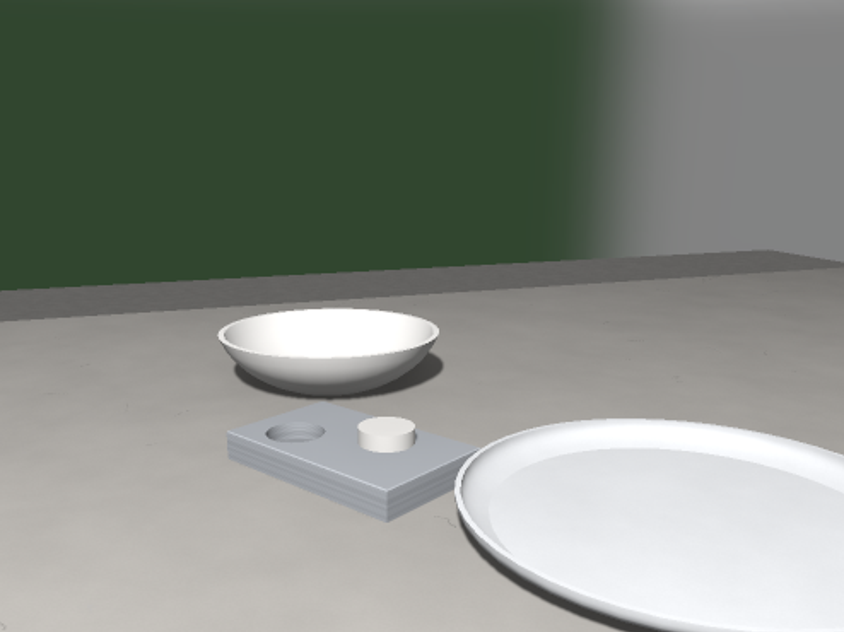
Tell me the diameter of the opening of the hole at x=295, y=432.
~24 millimeters.
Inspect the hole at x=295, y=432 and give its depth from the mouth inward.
~7 millimeters.
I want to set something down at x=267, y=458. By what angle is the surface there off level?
~90 deg.
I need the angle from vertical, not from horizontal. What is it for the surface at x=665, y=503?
~90 deg.
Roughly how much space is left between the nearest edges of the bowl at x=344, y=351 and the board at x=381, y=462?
~20 millimeters.
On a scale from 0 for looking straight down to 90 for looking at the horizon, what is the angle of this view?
~78 deg.
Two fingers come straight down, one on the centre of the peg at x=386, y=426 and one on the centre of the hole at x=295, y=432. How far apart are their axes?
~39 millimeters.
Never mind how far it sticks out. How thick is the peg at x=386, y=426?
~23 millimeters.
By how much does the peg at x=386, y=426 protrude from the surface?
~7 millimeters.
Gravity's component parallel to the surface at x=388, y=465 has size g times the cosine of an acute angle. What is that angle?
~90 deg.
